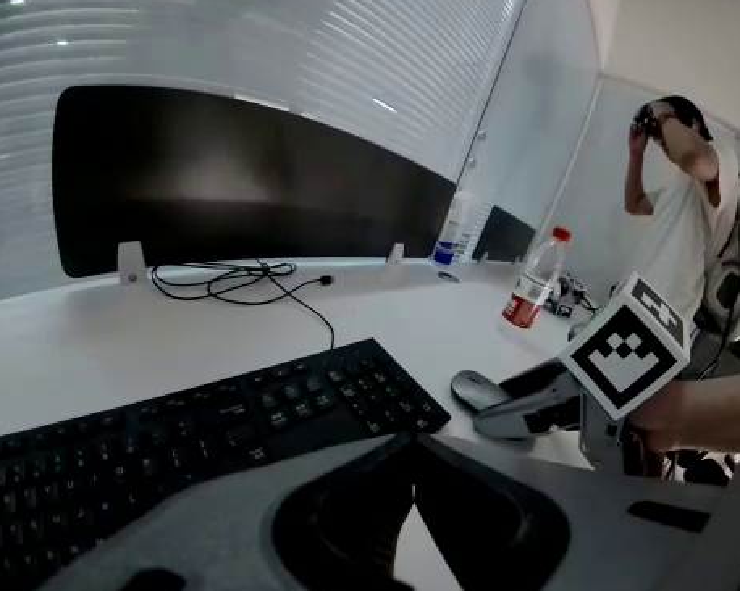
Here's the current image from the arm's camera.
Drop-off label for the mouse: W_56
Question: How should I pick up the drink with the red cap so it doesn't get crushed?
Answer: Grip it gently around the middle.

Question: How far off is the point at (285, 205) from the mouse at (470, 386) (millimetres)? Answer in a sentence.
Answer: As the crow flies, the mouse at (470, 386) to the point at (285, 205) is 391 mm.

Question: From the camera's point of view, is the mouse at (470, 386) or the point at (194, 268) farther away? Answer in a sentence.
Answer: Depth comparison of the point at (194, 268) and the mouse at (470, 386): the farther is the point at (194, 268).

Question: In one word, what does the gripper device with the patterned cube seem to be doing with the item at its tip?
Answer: Grasping

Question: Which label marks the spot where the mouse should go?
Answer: W_56

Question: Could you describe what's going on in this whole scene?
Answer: A white desk holds a black keyboard, a mouse, a loosely coiled cable and some plastic bottles, with a dark panel along the back and blinds behind it. Dark gripper jaws fill the foreground, and another gripper device carrying a black-and-white patterned marker cube reaches in near the mouse. On the right, someone in a white top stands with their hands raised to their face.

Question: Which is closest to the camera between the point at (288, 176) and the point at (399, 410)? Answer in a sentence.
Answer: Between the point at (288, 176) and the point at (399, 410), the one that comes first in depth is the point at (399, 410).

